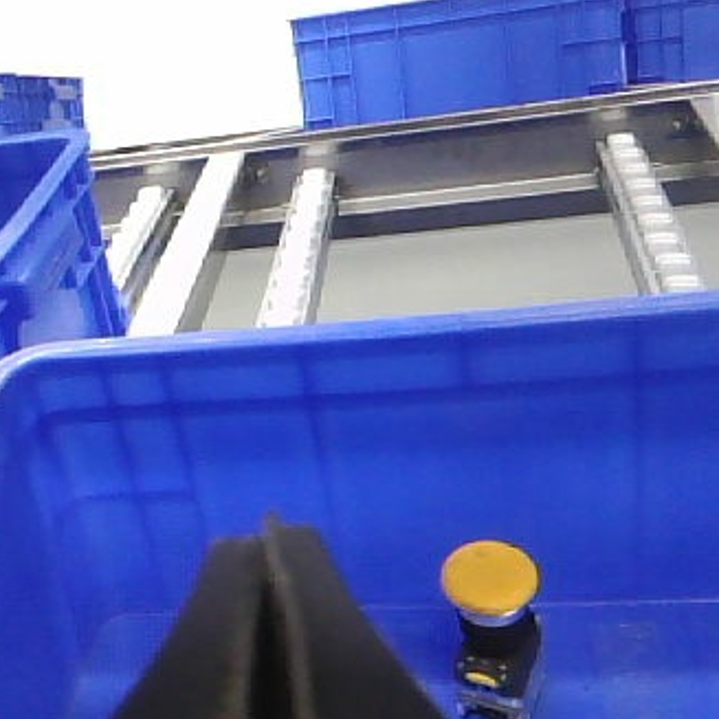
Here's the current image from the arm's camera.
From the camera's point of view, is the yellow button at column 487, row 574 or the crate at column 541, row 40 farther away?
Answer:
The crate
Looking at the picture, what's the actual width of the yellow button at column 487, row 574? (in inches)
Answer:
1.5 inches
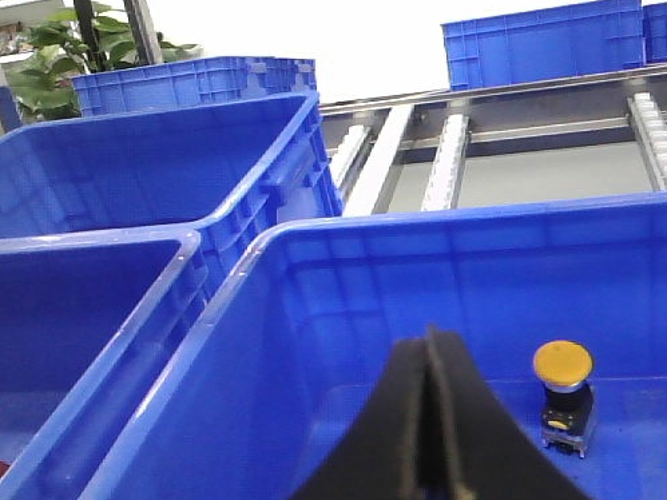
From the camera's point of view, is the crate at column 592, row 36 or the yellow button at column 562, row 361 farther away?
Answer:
The crate
